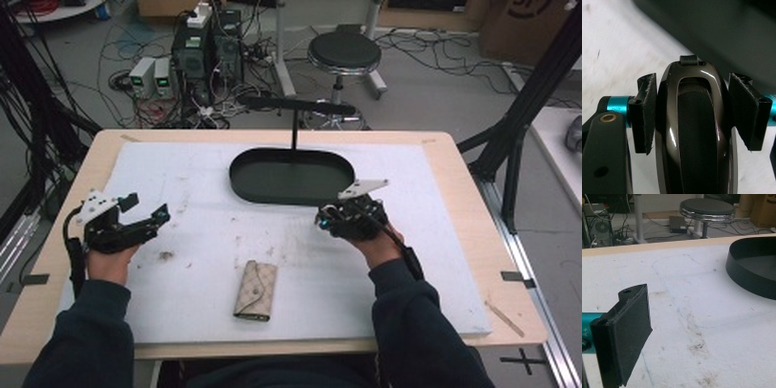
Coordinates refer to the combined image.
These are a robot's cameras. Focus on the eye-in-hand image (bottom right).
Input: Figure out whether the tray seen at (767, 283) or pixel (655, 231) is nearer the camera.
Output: I'd say the tray seen at (767, 283).
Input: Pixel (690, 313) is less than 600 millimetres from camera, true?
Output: yes
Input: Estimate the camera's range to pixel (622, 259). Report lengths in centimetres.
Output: Pixel (622, 259) sits about 35.4 centimetres away.
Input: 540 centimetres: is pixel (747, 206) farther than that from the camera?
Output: no
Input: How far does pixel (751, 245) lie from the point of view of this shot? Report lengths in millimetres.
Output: Roughly 377 millimetres.
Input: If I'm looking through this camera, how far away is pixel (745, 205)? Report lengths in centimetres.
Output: Roughly 275.7 centimetres.
